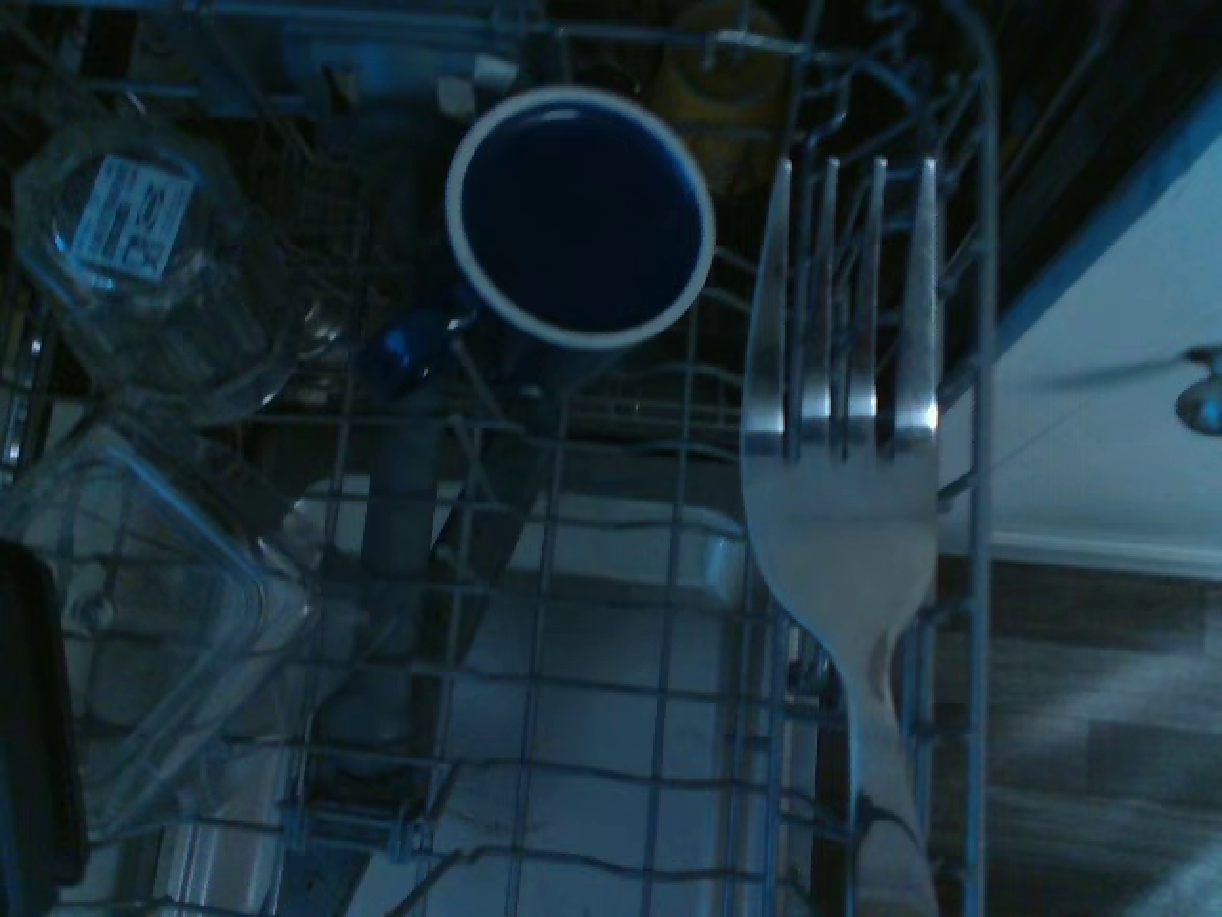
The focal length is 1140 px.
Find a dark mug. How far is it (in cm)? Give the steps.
Location: (579, 205)
Opposite edges: (502, 385), (632, 104)
Size in pixels = √((632 - 502)² + (385 - 104)²) = 310 px
True size ≈ 10.5 cm
Distance = focal length · true size / size in pixels = 1140 · 10.5 / 310 = 38.6 cm
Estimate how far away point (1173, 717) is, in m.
1.102
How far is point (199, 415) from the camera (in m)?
0.415
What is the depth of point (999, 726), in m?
1.108
